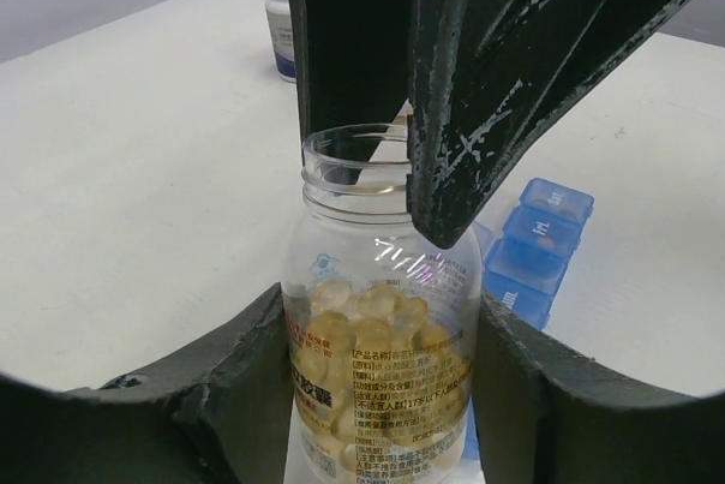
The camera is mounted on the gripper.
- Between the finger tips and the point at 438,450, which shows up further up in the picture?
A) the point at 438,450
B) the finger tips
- B
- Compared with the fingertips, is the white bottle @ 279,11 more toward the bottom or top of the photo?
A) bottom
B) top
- B
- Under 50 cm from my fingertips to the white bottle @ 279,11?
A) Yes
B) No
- A
